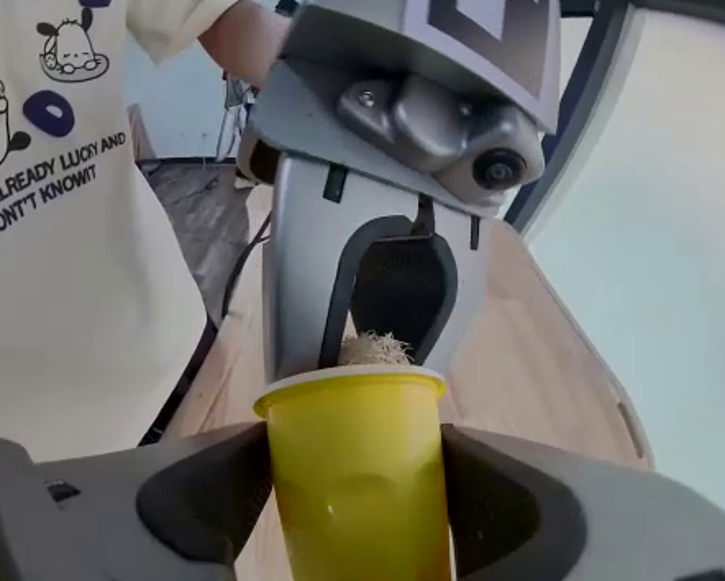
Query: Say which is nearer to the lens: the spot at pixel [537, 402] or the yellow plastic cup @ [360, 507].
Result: Going with the yellow plastic cup @ [360, 507].
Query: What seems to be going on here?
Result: Two grippers seem to be working together, one holding a container while the other reaches down to its opening.
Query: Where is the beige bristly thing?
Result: It is at the top opening of the yellow cup.
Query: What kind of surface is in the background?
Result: There is a light wooden surface, like a tabletop, in the background.
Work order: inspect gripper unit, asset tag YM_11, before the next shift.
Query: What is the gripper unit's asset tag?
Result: The gripper unit's asset tag is YM_11.
